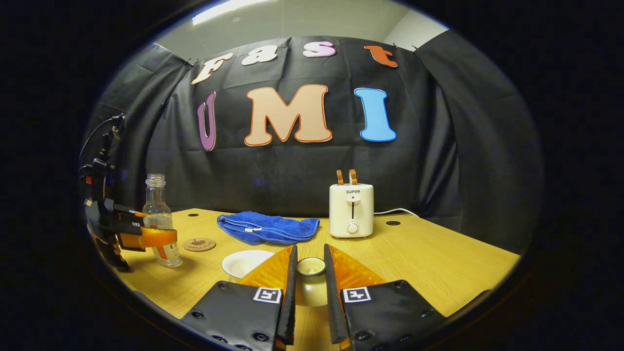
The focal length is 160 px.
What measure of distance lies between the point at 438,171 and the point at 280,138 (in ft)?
2.509

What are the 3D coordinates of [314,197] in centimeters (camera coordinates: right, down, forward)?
(0.9, 9.1, 69.0)

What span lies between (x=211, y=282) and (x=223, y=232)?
0.300 metres

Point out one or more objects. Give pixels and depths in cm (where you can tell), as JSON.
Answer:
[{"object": "bottle", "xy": [158, 224]}, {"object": "lid", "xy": [311, 267], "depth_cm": 11.5}, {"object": "round brown coaster", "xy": [199, 244], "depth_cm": 30.1}, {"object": "teacup", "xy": [243, 263], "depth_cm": 18.9}]

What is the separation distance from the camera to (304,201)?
2.289ft

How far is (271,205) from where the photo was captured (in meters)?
0.713

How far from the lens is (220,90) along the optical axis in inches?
24.88

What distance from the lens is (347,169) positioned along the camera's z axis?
66.8 centimetres

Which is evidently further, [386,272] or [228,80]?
[228,80]

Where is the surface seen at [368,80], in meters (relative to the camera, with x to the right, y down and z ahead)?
(0.290, -0.585, 0.630)

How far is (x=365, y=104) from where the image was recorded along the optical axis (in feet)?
2.083

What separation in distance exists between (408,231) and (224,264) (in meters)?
0.521

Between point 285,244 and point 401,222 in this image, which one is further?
point 401,222

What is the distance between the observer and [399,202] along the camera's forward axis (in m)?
0.647

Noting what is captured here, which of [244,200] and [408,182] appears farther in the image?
[244,200]

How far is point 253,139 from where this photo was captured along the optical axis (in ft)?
2.146

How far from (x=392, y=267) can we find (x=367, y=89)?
0.818 metres

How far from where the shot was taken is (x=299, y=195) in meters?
0.693
